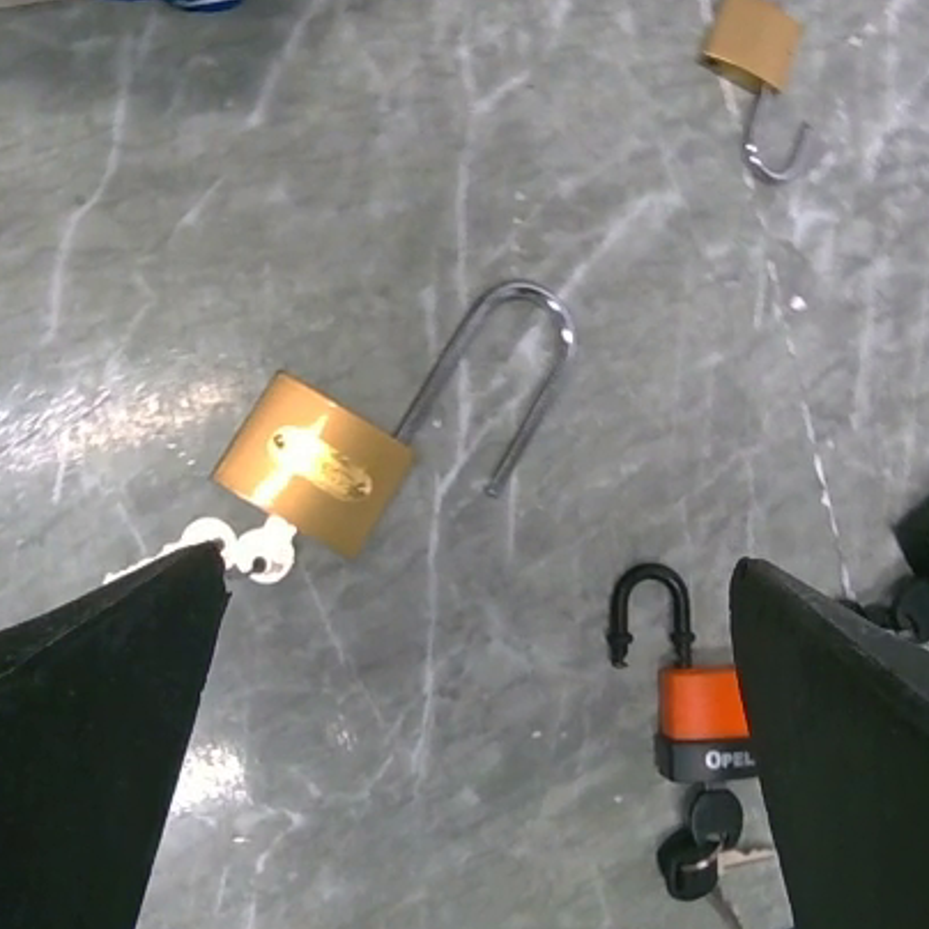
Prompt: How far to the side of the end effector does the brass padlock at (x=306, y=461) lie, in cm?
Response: 6.6 cm to the left

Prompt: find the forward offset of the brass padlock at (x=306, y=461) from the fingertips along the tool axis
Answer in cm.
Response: About 11.8 cm

